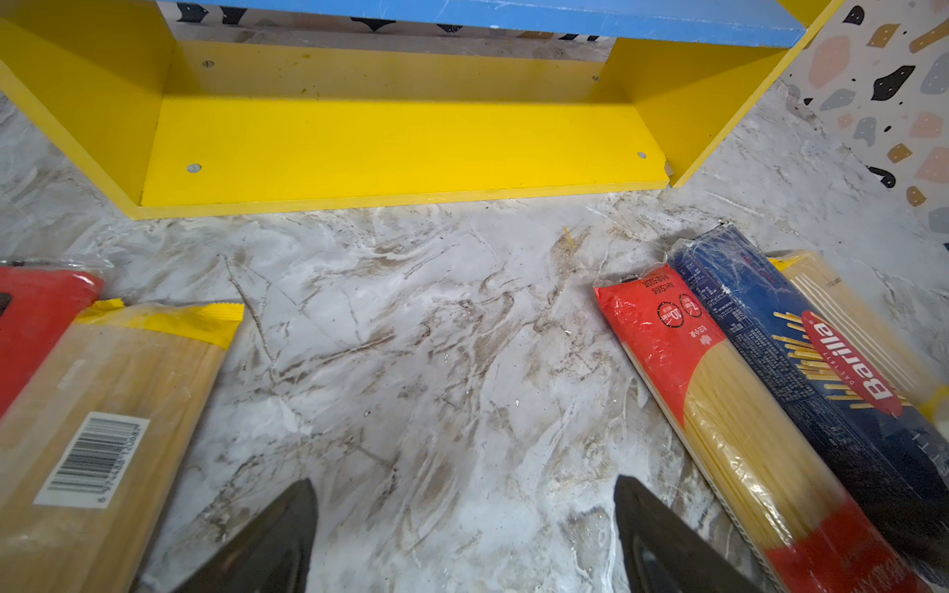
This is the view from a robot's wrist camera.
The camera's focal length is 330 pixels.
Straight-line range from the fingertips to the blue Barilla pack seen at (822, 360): 30.9 cm.
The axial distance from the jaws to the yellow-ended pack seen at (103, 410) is 6.9 cm.
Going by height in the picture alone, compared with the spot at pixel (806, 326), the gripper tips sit lower.
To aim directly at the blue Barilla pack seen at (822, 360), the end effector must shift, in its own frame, down.
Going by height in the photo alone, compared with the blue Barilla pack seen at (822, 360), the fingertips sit lower.
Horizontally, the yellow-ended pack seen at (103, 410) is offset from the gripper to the left.
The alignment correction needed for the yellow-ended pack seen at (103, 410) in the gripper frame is 18.2 cm to the left and 2.8 cm down.
